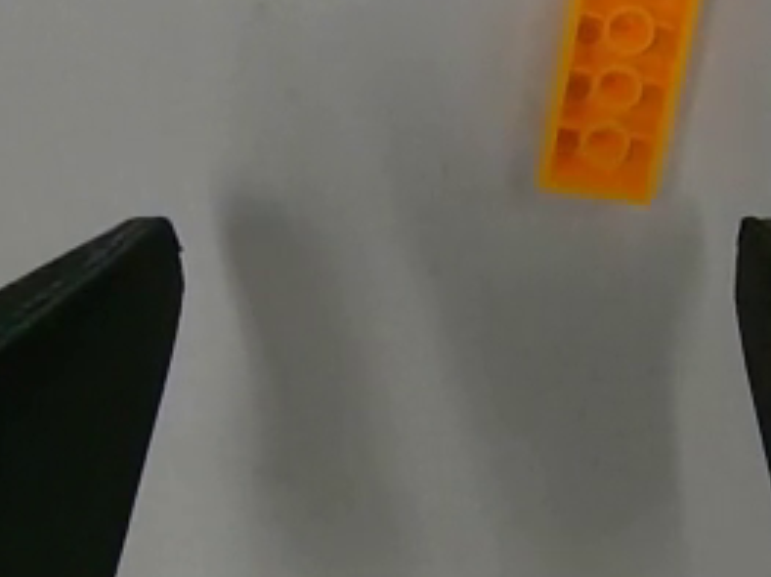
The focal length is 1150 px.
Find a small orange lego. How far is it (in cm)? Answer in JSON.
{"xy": [634, 16], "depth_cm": 15.1}
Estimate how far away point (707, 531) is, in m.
0.190
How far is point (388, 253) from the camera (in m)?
0.170
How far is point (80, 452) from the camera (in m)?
0.116
